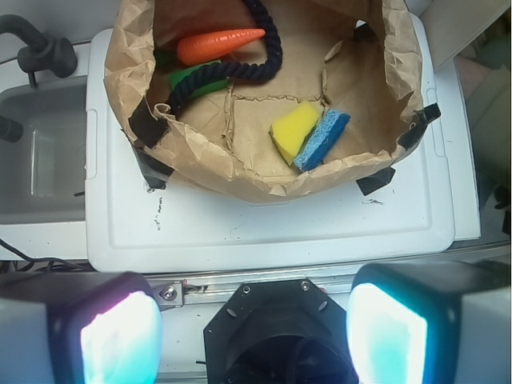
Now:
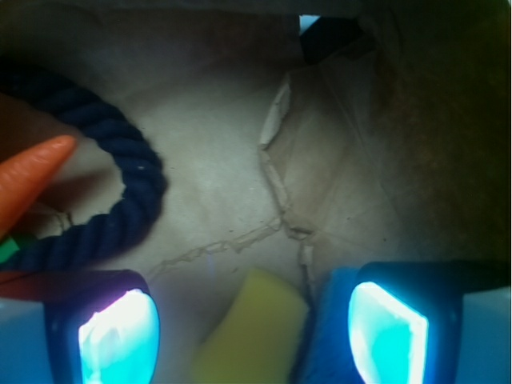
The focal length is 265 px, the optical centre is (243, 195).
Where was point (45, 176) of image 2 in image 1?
[249, 40]
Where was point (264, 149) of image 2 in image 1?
[324, 61]
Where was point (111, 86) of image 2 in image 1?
[275, 21]
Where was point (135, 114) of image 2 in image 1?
[278, 36]
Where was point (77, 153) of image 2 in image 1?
[250, 42]
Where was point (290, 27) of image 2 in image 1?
[352, 24]
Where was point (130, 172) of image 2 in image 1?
[272, 53]
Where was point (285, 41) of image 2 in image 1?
[348, 29]
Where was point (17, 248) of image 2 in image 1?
[220, 64]
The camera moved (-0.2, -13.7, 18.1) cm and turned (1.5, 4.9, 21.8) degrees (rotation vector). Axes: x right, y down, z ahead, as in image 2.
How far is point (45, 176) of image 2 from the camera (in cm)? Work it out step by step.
Same point in image 1: (249, 40)
Lens distortion: too large to triangulate
Depth by eye: about 9.5 cm
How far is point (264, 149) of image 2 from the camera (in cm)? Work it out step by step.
Same point in image 1: (324, 61)
Lens distortion: small
With the camera's turn undone = (324, 61) rotated by (-1.5, -4.9, -21.8) degrees = (247, 56)
Disparity in y = 56 - 149 = -93 px
Pixels from centre = 56 - 195 = -139 px
Depth = (focal length * move down - pixels from centre * move ahead) / disparity = (265 * (-13.7) - (-139) * 18.1) / (-93) = (-3630.5 - (-2515.9)) / (-93) = -1114.6 / (-93) = 12.0 cm
